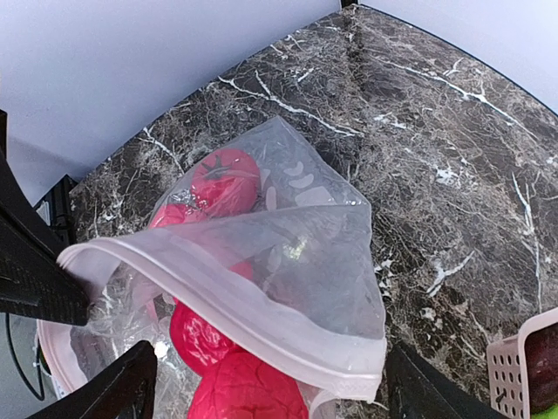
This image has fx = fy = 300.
(1) Report the distance the basket at (x=506, y=362) lies ahead of the fingertips along the gripper's heading. Use a full sentence.
Solution: Along the gripper's pointing direction, the basket at (x=506, y=362) lies ahead of the fingertips by 36 millimetres.
(2) Report the distance the red food at (x=241, y=388) lies ahead of the fingertips along the gripper's heading. Use a full sentence.
Solution: Along the gripper's pointing direction, the red food at (x=241, y=388) lies ahead of the fingertips by 16 millimetres.
(3) From the jaws, how far left or right is the red food at (x=241, y=388)? Use a full sentence.
Solution: The left-right offset of the red food at (x=241, y=388) with respect to the end effector is 15 millimetres to the left.
(4) How much do I need to move up or down, in my own frame, to center the gripper on the basket at (x=506, y=362)? Use a full sentence.
Solution: In the gripper frame, the vertical correction needed to align with the basket at (x=506, y=362) is 95 millimetres down.
